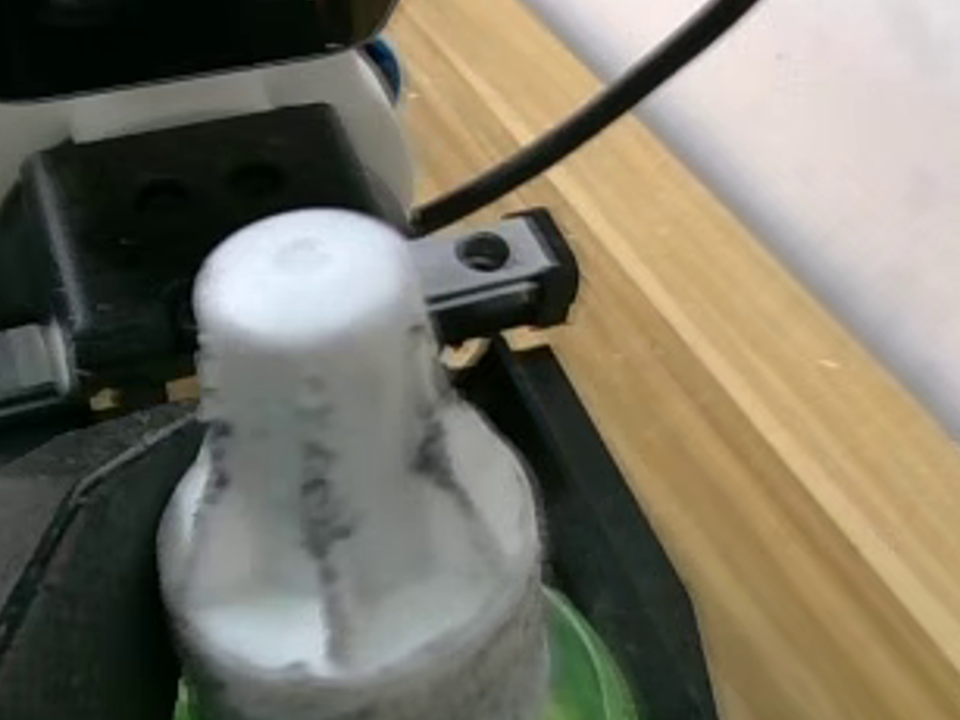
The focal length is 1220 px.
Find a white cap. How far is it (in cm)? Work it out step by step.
Location: (351, 530)
Opposite edges: (162, 533), (537, 514)
Apparent size = √((537 - 162)² + (533 - 514)²) = 375 px
Real size ≈ 2.7 cm
Distance from the camera = focal length · real size / apparent size = 1220 · 2.7 / 375 = 8.8 cm
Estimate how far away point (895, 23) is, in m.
0.38
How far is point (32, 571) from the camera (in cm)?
6.8
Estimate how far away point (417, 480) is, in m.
0.08
